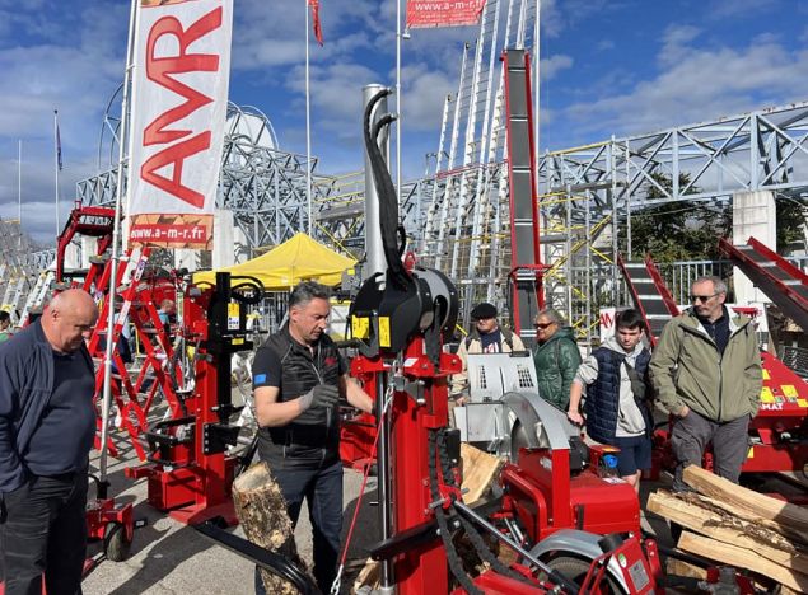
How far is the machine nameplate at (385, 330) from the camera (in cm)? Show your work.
Edge pixels: (384, 316), (384, 347)
True size ≈ 13.0 cm
Size in pixels = 347 − 316 = 31 px
Focal length ≈ 590 px
Depth = focal length × true size / size in pixels = 590 × 13.0 / 31 = 247.4 cm
